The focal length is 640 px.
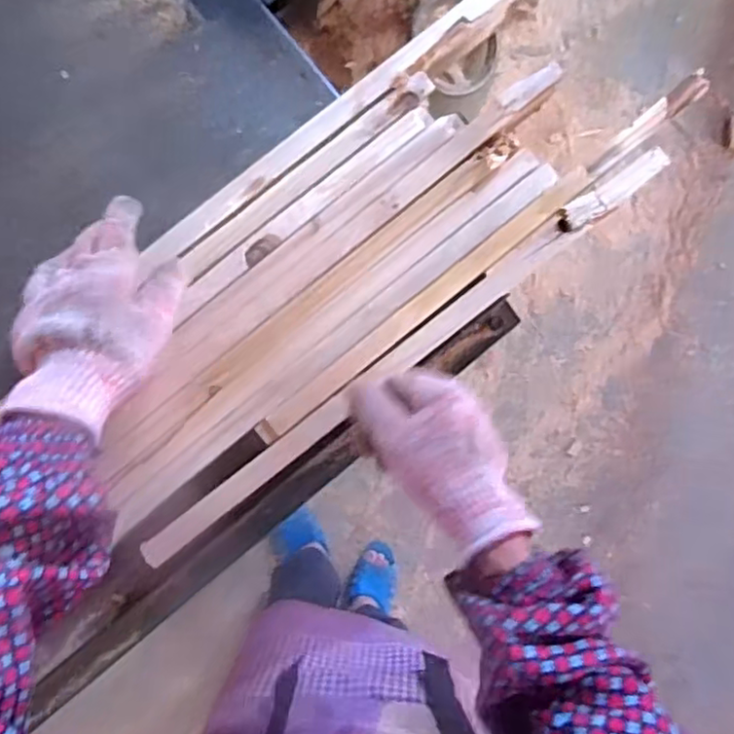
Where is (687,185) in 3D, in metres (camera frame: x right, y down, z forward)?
(0.679, -0.384, 1.366)

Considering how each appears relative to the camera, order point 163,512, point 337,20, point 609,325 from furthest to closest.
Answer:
point 609,325
point 337,20
point 163,512

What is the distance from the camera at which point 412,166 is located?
501 mm

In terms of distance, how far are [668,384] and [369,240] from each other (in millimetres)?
1057

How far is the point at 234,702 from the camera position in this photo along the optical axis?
659 mm

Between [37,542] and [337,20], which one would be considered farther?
[337,20]

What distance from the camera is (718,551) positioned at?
1.340 m

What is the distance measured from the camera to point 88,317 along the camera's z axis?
397 mm

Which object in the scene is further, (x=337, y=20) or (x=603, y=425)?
(x=603, y=425)

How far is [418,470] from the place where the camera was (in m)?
0.397

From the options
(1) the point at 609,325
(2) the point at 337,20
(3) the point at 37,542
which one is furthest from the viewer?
(1) the point at 609,325

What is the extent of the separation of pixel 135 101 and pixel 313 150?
16.9 cm

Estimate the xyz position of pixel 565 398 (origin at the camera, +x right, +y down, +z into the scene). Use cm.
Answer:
(40.4, 6.4, 131.5)

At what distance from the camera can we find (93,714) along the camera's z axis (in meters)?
1.262

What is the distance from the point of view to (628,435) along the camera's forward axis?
1.330 m

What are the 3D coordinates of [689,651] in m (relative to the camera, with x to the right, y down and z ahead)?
(0.647, 0.571, 1.293)

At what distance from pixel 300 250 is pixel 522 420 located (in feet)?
3.009

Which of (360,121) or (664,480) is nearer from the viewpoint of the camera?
(360,121)

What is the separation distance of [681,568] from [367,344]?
114.4 centimetres

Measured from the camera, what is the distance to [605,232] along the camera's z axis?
1.337 metres

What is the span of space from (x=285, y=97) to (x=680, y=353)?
1.094m

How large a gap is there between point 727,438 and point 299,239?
3.970ft

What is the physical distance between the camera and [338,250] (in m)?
0.494
